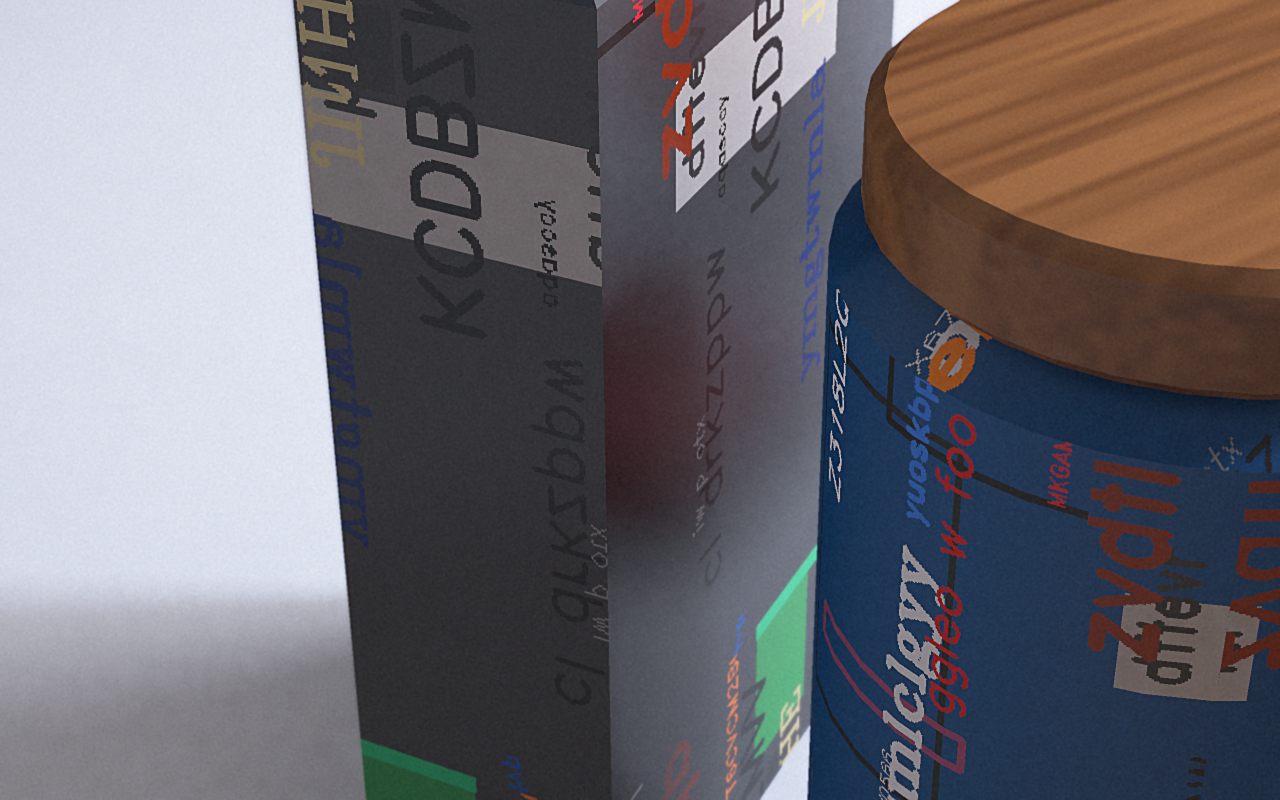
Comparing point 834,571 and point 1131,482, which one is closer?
point 1131,482

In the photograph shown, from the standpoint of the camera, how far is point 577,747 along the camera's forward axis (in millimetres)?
331

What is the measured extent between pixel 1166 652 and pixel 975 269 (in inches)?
1.77

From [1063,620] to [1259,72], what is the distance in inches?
2.57

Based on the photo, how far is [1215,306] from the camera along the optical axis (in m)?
0.237

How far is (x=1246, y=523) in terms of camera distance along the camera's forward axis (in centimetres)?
24.6

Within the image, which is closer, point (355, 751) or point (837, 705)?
point (837, 705)

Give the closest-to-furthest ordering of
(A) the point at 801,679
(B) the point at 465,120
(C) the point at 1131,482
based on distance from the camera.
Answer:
(C) the point at 1131,482, (B) the point at 465,120, (A) the point at 801,679

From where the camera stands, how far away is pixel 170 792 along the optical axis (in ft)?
1.304

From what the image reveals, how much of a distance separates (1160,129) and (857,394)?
0.043m

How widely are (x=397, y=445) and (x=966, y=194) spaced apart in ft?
0.320

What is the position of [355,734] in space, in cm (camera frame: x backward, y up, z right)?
(-40.9, -5.6, -4.7)

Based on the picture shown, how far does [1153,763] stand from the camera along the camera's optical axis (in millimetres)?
264

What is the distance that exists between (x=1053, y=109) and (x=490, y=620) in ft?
0.352

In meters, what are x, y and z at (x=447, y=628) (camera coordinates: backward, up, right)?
(-0.331, -0.031, -0.026)

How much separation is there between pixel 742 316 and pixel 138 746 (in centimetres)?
13.9

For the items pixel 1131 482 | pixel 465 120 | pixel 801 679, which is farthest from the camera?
pixel 801 679

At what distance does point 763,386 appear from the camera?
34.8cm

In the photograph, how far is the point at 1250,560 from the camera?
248 mm

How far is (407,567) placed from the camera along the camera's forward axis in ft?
1.077

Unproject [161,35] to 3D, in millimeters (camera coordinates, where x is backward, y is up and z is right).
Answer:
(-640, 95, -124)

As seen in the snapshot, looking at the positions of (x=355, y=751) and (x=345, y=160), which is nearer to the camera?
(x=345, y=160)

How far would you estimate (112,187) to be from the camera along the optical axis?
570mm
